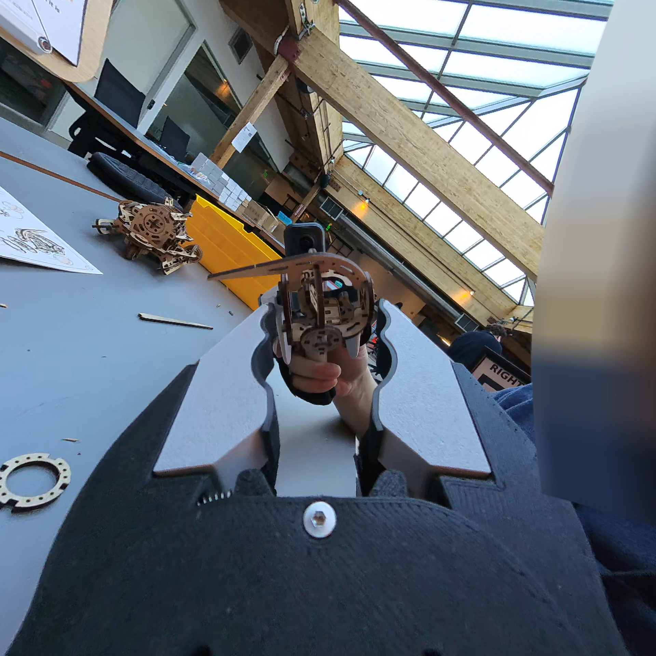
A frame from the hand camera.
The estimated depth of the surface at column 394, row 46 from the camera is 3.90 m.
Between the surface at column 301, row 461 and the surface at column 257, row 427, the one closer to the camera is the surface at column 257, row 427.
In camera coordinates, the surface at column 329, row 7 has a depth of 4.00 m.
The range from the camera to the surface at column 341, row 25 is 4.61 m.
